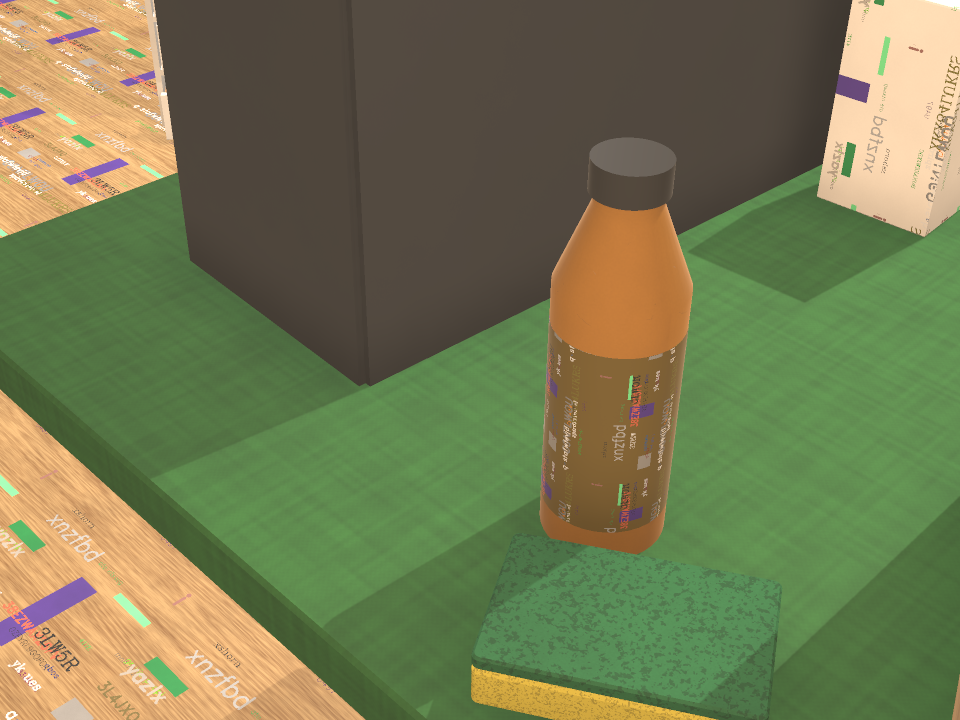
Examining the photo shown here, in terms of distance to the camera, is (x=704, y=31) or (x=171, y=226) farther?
(x=171, y=226)

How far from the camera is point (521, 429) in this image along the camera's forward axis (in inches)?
23.34

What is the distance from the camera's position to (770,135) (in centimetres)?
75.7

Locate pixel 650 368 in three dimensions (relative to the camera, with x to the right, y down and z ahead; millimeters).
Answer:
(62, 3, 471)

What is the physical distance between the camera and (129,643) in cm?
146.6

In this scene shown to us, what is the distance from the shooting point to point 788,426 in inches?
23.49

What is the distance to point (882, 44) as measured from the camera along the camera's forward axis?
2.315 ft

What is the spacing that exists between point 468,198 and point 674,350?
0.168 metres

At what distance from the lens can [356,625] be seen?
494mm

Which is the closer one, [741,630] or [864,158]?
[741,630]

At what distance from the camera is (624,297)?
455 mm

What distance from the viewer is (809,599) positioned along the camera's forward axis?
0.508 metres

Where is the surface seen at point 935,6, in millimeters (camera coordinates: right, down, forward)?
(237, -184, 676)

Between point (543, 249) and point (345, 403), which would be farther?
point (543, 249)

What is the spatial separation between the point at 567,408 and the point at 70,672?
1.108 m

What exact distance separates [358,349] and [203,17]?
0.551ft

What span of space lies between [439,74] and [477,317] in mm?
138

